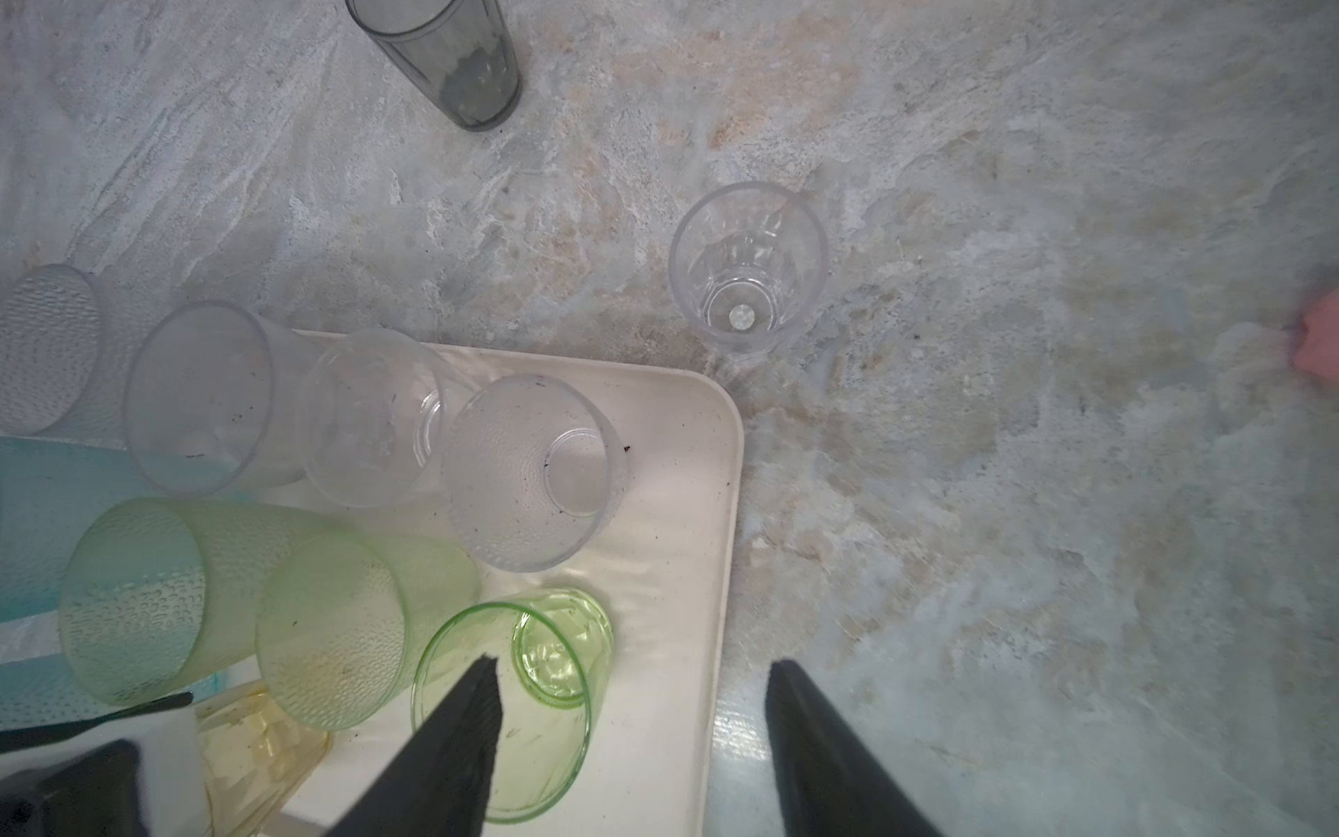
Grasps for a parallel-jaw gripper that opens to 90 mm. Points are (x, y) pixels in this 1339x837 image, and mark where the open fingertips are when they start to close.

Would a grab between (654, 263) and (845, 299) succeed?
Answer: Yes

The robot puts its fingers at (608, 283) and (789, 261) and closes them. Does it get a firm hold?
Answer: No

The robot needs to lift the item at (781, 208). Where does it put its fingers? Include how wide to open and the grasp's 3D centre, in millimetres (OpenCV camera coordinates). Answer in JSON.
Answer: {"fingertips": [[656, 274], [842, 284]], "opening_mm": 86, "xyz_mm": [52, -61, 220]}

